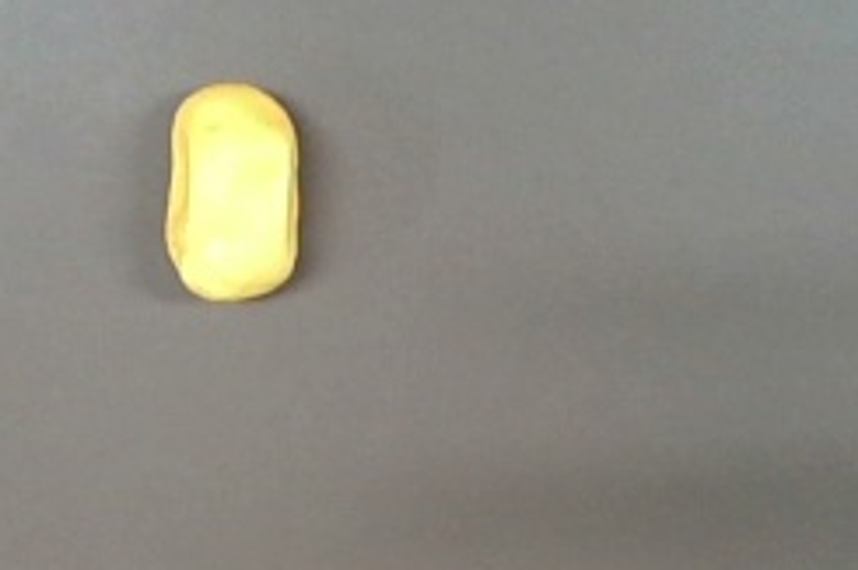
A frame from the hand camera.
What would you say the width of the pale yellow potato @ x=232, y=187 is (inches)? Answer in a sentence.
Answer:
In reality, the pale yellow potato @ x=232, y=187 is 2.1 in wide.
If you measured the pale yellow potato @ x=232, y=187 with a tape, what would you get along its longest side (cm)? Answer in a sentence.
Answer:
In real life, the pale yellow potato @ x=232, y=187 is about 8.8 cm long.
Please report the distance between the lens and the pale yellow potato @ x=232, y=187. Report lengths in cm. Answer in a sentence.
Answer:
From where the picture was taken, the pale yellow potato @ x=232, y=187 is about 55.4 cm away.
